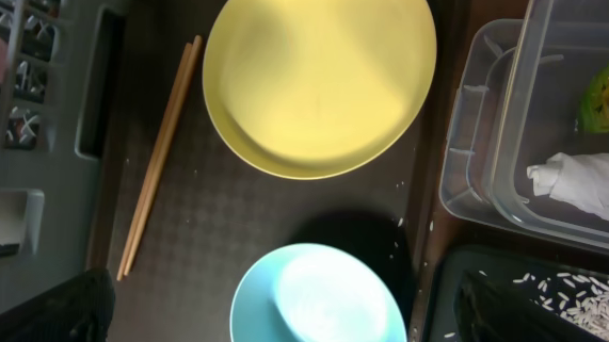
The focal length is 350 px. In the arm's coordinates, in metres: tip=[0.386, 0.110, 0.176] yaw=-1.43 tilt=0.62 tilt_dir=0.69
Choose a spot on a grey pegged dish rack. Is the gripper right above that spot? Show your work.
Grey pegged dish rack: at (22, 143)
Spot straight below the gripper: (362, 238)
Offset right in the picture ≈ -0.267 m
Offset up in the picture ≈ 0.074 m
Picture right, in the arm's axes = (cos(yaw), sin(yaw)) = (cos(-1.43), sin(-1.43)) = (0.140, -0.990)
Picture up, in the arm's axes = (-sin(yaw), cos(yaw)) = (0.990, 0.140)
Move = offset right × picture right + offset up × picture up = -0.267 × (0.140, -0.990) + 0.074 × (0.990, 0.140) = (0.036, 0.275) m
New position = tip + move = (0.386, 0.110) + (0.036, 0.275) = (0.422, 0.385) m
Distance to move = √(0.036² + 0.275²) = 0.277 m
Lined up (within 0.02 m)? 0.277 ≥ 0.02, so no
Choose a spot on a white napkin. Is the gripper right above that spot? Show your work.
White napkin: at (579, 179)
Spot straight below the gripper: (362, 238)
Offset right in the picture ≈ 0.129 m
Offset up in the picture ≈ 0.040 m
Picture right, in the arm's axes = (cos(yaw), sin(yaw)) = (cos(-1.43), sin(-1.43)) = (0.140, -0.990)
Picture up, in the arm's axes = (-sin(yaw), cos(yaw)) = (0.990, 0.140)
Move = offset right × picture right + offset up × picture up = 0.129 × (0.140, -0.990) + 0.040 × (0.990, 0.140) = (0.058, -0.122) m
New position = tip + move = (0.386, 0.110) + (0.058, -0.122) = (0.444, -0.012) m
Distance to move = √(0.058² + (-0.122)²) = 0.135 m
Lined up (within 0.02 m)? 0.135 ≥ 0.02, so no
